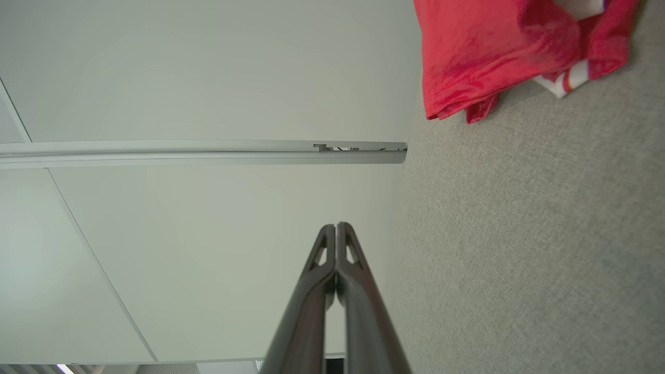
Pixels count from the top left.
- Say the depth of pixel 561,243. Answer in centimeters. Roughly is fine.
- Roughly 14 cm.
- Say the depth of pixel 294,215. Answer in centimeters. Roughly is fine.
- Roughly 81 cm.
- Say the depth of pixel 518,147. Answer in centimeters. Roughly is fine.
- Roughly 17 cm.
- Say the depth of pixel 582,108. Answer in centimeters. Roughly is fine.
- Roughly 12 cm.
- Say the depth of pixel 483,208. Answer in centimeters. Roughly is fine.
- Roughly 21 cm.
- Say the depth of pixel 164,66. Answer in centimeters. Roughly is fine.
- Roughly 60 cm.
